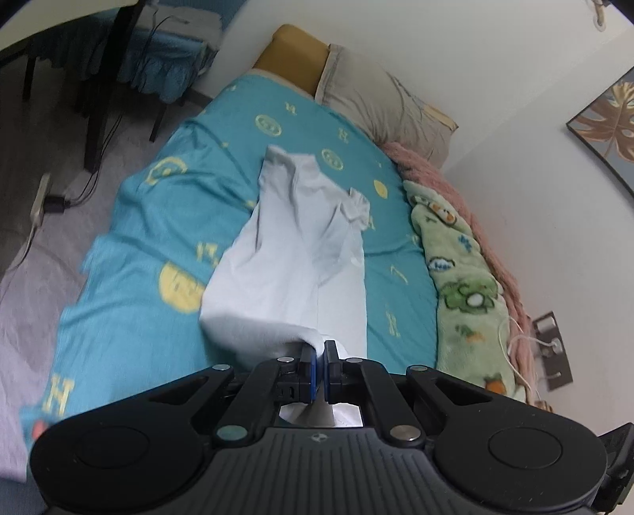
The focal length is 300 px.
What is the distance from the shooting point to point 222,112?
590mm

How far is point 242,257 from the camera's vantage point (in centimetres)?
40.3

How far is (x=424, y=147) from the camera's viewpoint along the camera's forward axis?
1124 mm

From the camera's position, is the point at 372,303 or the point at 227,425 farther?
the point at 372,303

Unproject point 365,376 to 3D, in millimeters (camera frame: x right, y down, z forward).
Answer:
(15, 32, 93)

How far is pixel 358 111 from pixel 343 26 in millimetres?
426

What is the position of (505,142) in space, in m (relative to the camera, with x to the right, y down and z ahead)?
(0.916, -0.678, 1.145)

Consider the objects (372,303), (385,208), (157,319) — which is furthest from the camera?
(385,208)

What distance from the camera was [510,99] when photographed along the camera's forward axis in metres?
1.05

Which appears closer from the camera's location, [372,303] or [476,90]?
[372,303]

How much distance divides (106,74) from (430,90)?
1.27m

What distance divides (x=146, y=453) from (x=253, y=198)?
47.5 centimetres

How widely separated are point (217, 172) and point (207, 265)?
0.19 metres

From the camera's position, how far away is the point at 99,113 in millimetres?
544

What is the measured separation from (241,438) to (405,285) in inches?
27.02

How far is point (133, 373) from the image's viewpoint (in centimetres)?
26.2

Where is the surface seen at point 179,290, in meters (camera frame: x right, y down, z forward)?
(-0.176, 0.015, 0.338)

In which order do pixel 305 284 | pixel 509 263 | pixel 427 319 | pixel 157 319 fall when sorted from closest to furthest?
pixel 157 319 < pixel 305 284 < pixel 427 319 < pixel 509 263

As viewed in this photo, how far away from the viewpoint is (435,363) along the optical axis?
2.068 ft

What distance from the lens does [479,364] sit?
55.4 cm

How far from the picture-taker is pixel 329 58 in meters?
0.90

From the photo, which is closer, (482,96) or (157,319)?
(157,319)

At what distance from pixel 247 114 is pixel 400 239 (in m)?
0.53
